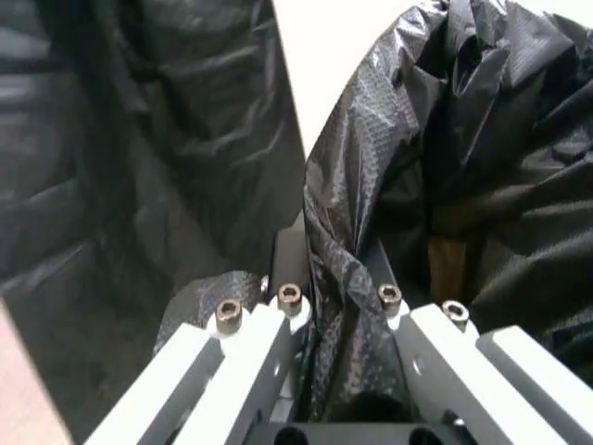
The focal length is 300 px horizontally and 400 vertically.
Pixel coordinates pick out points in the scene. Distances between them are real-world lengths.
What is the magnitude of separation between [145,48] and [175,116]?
0.052 metres

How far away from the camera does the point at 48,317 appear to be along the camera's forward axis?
249mm

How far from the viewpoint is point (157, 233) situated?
30.0cm

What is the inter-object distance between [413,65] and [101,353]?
30.6 cm

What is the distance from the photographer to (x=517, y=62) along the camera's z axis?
0.136 metres

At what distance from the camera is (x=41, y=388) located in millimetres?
249

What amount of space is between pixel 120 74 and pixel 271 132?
0.151 m

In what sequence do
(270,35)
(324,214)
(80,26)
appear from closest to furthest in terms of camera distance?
(324,214) < (80,26) < (270,35)

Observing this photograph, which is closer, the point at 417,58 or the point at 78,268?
the point at 417,58

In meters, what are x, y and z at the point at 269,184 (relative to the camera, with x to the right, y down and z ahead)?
(-0.030, -0.034, 0.349)

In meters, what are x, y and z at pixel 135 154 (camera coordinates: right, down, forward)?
(-0.151, -0.049, 0.282)

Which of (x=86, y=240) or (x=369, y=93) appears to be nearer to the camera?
(x=369, y=93)

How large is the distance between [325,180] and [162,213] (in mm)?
239

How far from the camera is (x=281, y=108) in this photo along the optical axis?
0.345 meters

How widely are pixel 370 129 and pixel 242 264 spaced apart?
0.263m

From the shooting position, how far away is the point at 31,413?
0.805 feet

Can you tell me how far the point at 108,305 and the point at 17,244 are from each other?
7.7cm

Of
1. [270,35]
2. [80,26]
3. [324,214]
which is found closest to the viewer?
[324,214]

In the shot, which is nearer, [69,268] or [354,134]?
[354,134]

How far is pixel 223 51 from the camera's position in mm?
308

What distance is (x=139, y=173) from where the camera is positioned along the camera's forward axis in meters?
0.286

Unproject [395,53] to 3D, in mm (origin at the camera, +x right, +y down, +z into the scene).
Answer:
(42, -53, 125)

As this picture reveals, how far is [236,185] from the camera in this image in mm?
337
